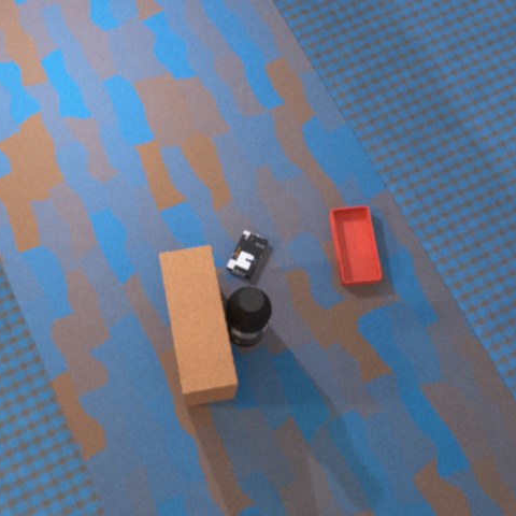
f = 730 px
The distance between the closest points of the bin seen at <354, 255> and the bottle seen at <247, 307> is 4.8 in.
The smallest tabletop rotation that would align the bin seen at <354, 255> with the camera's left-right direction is 82°.
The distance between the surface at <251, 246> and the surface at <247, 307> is 7.3 in.
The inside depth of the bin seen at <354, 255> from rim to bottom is 0.7 in.
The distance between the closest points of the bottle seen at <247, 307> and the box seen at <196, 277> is 0.2 in.
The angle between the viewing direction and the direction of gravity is 19°.
